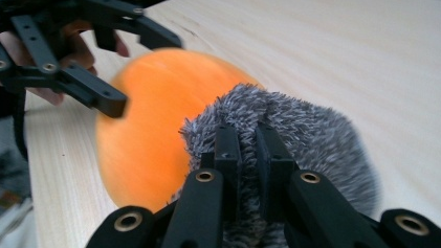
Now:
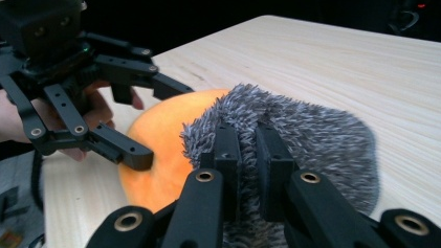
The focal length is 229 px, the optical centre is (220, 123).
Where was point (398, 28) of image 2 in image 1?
out of view
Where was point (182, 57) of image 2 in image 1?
[174, 11]
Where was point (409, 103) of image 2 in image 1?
[410, 59]
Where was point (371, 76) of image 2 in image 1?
[373, 33]
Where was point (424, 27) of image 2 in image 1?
out of view
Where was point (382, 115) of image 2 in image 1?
[381, 72]
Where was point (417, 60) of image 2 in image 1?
[425, 16]
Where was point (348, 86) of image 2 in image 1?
[348, 42]
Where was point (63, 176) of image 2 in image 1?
[46, 128]
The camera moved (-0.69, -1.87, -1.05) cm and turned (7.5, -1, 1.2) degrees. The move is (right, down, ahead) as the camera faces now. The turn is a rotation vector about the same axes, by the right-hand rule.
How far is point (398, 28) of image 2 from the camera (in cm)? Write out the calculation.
Match in image 1: out of view, so can't triangulate
Depth by eye ≈ 144.4 cm
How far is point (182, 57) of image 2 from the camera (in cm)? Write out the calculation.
Match in image 1: (174, 11)
Lens distortion: small
Without the rotation = (174, 11) rotated by (-7.5, 1, -1.2) degrees = (179, 47)
Parallax in y = 47 − 57 = -10 px
Pixels from centre = 47 − 123 = -76 px
Depth = (focal length × move down − pixels from centre × move ahead) / parallax = (229 × (-1.87) − (-76) × (-1.05)) / (-10) = (-428.23 − 79.8) / (-10) = -508.03 / (-10) = 50.8 cm
